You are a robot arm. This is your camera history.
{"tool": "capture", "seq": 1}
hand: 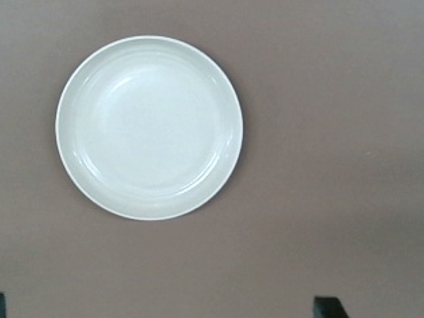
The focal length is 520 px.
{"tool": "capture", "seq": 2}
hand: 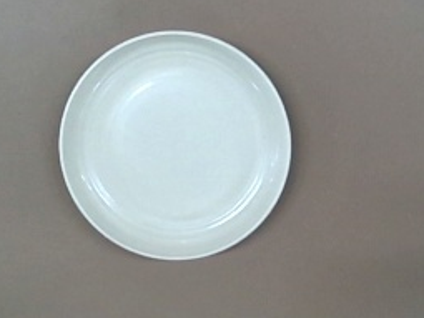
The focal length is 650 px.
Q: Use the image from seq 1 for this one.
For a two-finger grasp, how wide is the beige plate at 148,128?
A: 7.9 inches or so.
